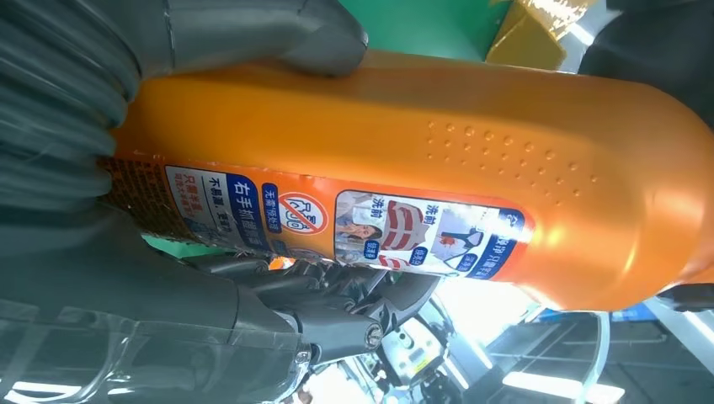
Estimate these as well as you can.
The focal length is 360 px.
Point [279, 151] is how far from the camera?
~97 mm.
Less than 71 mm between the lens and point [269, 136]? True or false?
False.
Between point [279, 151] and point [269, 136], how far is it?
~5 mm.
